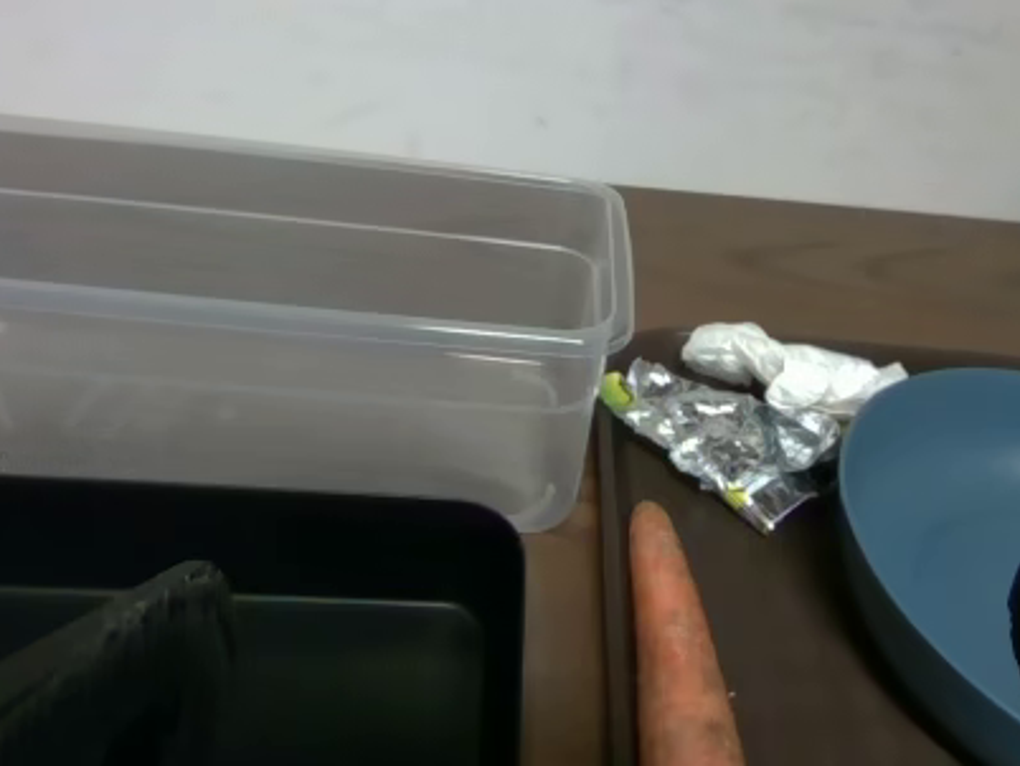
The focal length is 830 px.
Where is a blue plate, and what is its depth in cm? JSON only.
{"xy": [1008, 465], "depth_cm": 36.5}
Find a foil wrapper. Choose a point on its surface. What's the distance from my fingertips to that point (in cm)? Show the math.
Where the fingertips would meet: pixel (619, 602), depth ≈ 9.5 cm
Foil wrapper: pixel (742, 445), depth ≈ 34.9 cm
Ahead = object depth - fingertip depth = 34.9 - 9.5 = 25.4 cm
Right of the fingertips ≈ 4.9 cm
Down from the fingertips ≈ 2.3 cm
Straight-line distance = √(ahead² + right² + down²) = √(25.4² + 4.9² + 2.3²) = 26.0 cm
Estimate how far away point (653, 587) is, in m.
0.28
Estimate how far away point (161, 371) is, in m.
0.26
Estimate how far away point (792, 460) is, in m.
0.35
